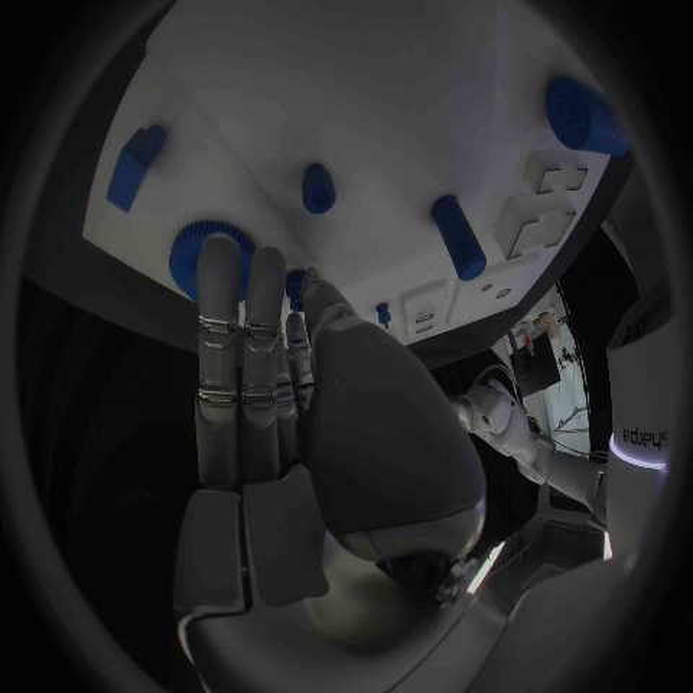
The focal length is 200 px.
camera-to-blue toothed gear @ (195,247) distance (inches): 3
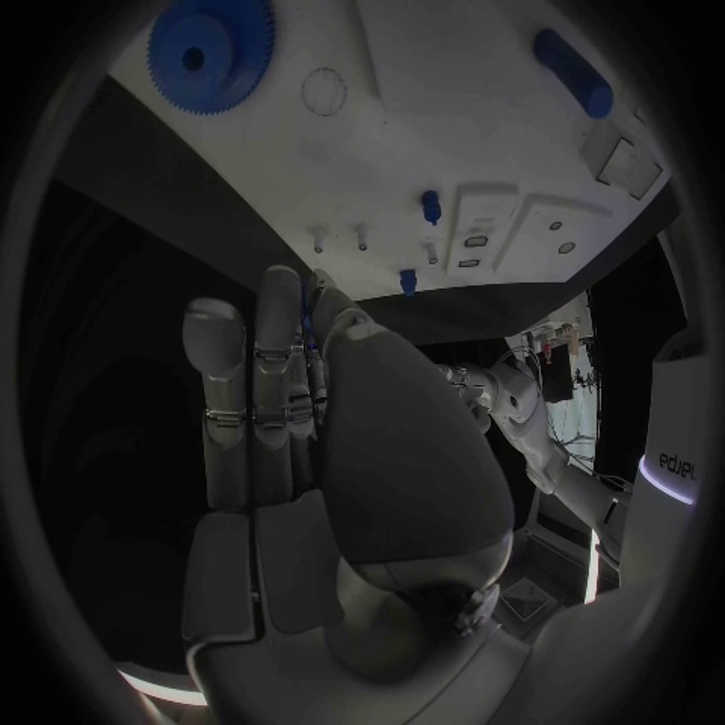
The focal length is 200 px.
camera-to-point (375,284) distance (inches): 11
